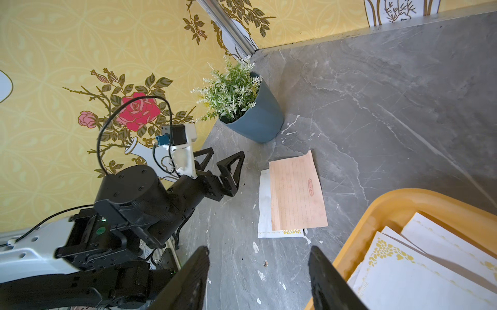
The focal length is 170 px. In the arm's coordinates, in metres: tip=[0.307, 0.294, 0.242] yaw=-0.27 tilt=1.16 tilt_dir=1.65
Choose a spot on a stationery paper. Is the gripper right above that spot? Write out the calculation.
Stationery paper: pixel (404, 282)
Going straight down, the gripper lands at: (350, 270)
Offset right in the picture ≈ 0.053 m
Offset up in the picture ≈ -0.011 m
Picture right, in the arm's axes = (cos(yaw), sin(yaw)) = (cos(-0.27), sin(-0.27)) = (0.964, -0.267)
Picture up, in the arm's axes = (-sin(yaw), cos(yaw)) = (0.267, 0.964)
Move = offset right × picture right + offset up × picture up = 0.053 × (0.964, -0.267) + (-0.011) × (0.267, 0.964) = (0.048, -0.025) m
New position = tip + move = (0.307, 0.294) + (0.048, -0.025) = (0.355, 0.269) m
Distance to move = √(0.048² + (-0.025)²) = 0.054 m
Lined up (within 0.02 m)? 0.054 ≥ 0.02, so no
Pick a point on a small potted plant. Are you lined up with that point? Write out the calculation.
Small potted plant: pixel (239, 99)
Going straight down, the gripper lands at: (350, 270)
Offset right in the picture ≈ -0.103 m
Offset up in the picture ≈ 0.267 m
Picture right, in the arm's axes = (cos(yaw), sin(yaw)) = (cos(-0.27), sin(-0.27)) = (0.964, -0.267)
Picture up, in the arm's axes = (-sin(yaw), cos(yaw)) = (0.267, 0.964)
Move = offset right × picture right + offset up × picture up = -0.103 × (0.964, -0.267) + 0.267 × (0.267, 0.964) = (-0.028, 0.285) m
New position = tip + move = (0.307, 0.294) + (-0.028, 0.285) = (0.279, 0.579) m
Distance to move = √((-0.028)² + 0.285²) = 0.286 m
Lined up (within 0.02 m)? 0.286 ≥ 0.02, so no
